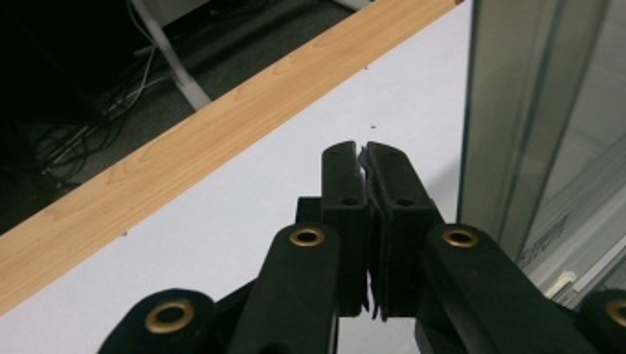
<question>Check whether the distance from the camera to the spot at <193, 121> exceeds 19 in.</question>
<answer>No</answer>
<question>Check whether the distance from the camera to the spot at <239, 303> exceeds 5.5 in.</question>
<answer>No</answer>
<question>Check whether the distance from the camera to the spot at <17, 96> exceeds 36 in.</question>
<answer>Yes</answer>
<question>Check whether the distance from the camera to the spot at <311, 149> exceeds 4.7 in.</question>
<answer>Yes</answer>
